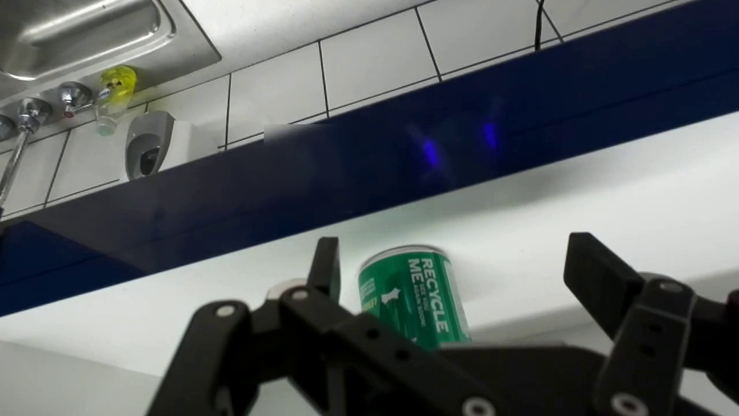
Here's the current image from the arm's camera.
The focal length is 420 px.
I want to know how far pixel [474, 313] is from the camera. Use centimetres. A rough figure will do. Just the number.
36
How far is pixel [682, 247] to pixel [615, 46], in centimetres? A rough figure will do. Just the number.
17
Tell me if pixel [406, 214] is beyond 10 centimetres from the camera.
yep
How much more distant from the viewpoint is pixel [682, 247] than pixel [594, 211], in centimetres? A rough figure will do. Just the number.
6
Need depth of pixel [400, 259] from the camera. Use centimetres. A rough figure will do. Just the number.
23
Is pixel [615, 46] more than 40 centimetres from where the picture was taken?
nope
